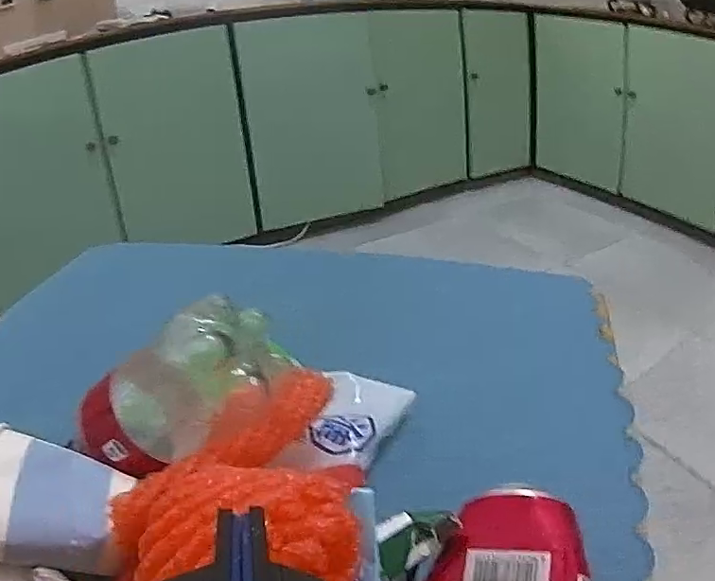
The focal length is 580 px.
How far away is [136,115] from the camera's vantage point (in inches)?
58.98

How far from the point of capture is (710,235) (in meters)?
1.913

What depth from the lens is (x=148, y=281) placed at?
22.03 inches

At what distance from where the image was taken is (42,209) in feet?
4.673

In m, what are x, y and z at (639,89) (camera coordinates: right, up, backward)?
(1.119, 0.798, -1.974)

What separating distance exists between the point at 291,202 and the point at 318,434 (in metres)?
1.632

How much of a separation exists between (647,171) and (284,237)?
57.03 inches

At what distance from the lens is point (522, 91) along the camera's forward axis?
7.812 feet

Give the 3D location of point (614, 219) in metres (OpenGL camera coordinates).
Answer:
(1.022, 0.305, -2.131)

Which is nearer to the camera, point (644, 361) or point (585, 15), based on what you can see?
point (644, 361)

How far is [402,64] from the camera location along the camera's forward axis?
1.960 meters

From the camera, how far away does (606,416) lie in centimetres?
34.4

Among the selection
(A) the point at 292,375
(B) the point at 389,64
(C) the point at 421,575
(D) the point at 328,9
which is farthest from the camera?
(B) the point at 389,64

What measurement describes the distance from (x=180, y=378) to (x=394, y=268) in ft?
1.090

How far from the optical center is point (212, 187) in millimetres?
1719

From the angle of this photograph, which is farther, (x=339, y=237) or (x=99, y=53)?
(x=339, y=237)

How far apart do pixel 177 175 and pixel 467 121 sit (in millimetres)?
1196

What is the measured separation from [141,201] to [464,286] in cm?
132.0

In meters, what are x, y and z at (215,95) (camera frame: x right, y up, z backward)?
(-0.395, 0.588, -1.617)

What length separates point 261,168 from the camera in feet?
5.884

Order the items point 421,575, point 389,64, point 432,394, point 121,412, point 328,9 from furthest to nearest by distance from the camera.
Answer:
point 389,64, point 328,9, point 432,394, point 121,412, point 421,575

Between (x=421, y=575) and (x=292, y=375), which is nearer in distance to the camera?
(x=421, y=575)

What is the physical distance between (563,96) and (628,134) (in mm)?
344
